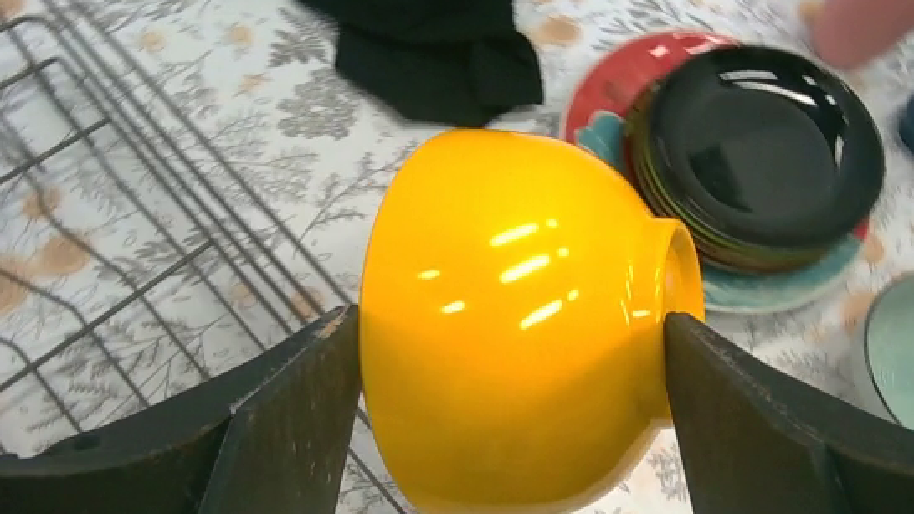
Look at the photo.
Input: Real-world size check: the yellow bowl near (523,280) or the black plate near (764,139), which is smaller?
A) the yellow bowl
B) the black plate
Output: A
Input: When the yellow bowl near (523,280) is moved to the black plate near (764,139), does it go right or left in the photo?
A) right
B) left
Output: A
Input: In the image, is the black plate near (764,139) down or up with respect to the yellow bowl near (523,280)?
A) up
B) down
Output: A
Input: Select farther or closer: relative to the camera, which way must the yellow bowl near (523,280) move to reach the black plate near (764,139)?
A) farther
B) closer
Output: A
